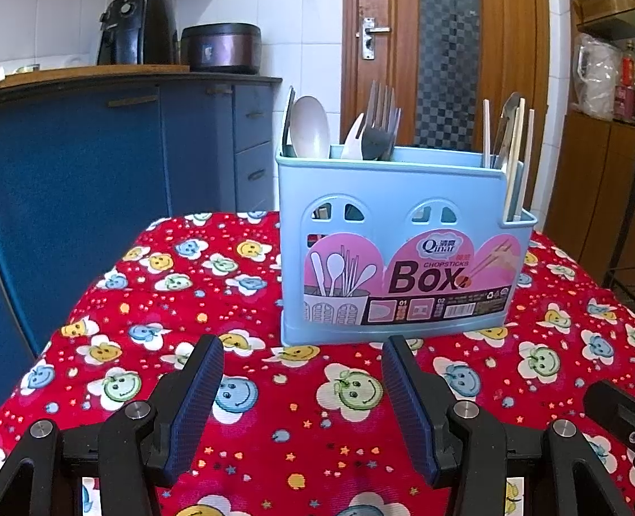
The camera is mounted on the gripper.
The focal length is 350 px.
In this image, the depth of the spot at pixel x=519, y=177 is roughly 24 cm.
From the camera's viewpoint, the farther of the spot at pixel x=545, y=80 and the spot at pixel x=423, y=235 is the spot at pixel x=545, y=80.
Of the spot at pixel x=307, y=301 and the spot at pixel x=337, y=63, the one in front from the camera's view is the spot at pixel x=307, y=301.
